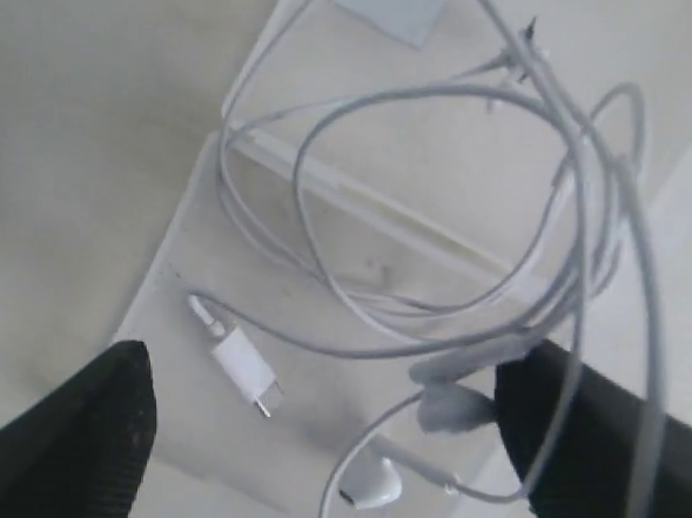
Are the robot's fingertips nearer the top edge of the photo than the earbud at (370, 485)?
Yes.
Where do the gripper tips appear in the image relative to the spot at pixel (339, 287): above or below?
Below.
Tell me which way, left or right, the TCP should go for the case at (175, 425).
Left.
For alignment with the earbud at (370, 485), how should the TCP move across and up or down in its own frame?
0.015 meters right, then 0.054 meters down.
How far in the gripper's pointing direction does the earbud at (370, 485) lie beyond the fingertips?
0.025 meters.
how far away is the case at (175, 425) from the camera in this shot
0.163 meters.
